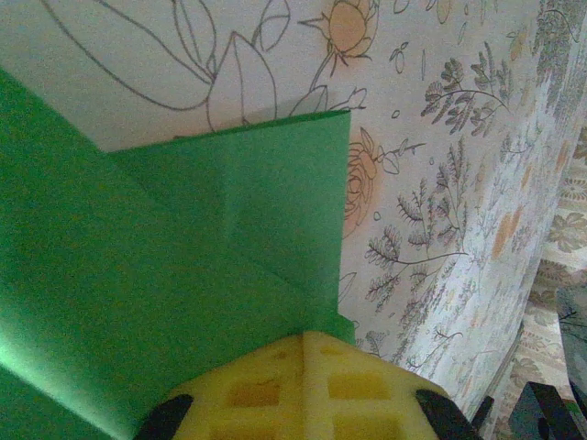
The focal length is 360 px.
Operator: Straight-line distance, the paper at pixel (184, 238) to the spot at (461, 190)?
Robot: around 14.2 cm
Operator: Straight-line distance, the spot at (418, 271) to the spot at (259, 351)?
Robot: around 9.2 cm
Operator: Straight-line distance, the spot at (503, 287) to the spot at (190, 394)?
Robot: around 35.5 cm
